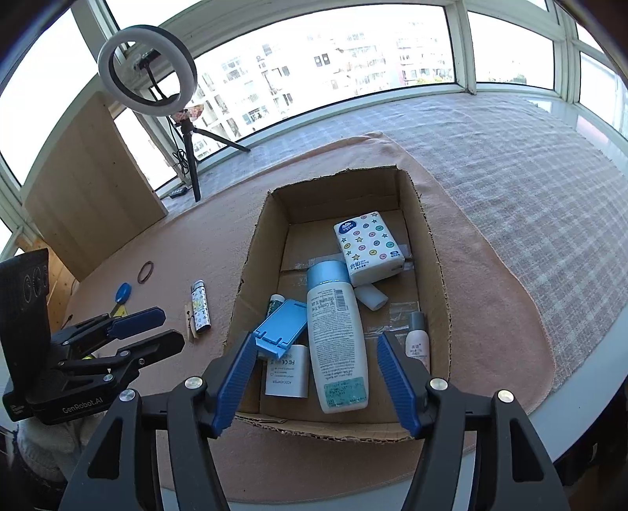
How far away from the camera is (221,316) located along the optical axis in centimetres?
29.0

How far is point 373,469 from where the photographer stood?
0.151m

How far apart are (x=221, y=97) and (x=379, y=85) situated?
0.437 meters

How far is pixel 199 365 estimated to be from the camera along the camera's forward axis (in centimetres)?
25.8

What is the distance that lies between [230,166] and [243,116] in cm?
15.8

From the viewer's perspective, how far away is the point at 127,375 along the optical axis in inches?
4.31

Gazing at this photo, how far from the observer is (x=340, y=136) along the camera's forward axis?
466 mm

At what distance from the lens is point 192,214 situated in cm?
46.6

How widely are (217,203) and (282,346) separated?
368mm

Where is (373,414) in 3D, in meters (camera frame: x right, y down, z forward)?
(0.049, 0.119, 0.175)

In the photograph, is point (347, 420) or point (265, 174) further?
point (265, 174)

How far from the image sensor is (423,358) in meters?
0.167

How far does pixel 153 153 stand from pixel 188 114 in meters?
0.218

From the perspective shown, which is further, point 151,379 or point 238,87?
point 238,87

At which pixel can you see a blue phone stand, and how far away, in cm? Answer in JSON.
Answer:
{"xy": [281, 328], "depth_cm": 21.6}

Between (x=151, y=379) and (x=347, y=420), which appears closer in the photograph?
(x=347, y=420)

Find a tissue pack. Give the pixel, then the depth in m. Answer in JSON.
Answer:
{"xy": [369, 248], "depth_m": 0.228}

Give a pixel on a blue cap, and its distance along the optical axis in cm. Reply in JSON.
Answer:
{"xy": [327, 273], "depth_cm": 23.5}

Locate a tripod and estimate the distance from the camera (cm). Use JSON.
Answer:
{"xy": [189, 145], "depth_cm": 43.8}

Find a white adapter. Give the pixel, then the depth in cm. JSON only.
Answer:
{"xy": [285, 372], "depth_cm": 19.4}

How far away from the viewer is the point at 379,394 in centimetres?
18.3

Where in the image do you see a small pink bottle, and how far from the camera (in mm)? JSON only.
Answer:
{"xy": [417, 342], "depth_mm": 175}

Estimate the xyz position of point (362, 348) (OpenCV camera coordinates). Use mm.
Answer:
(38, 61, 188)
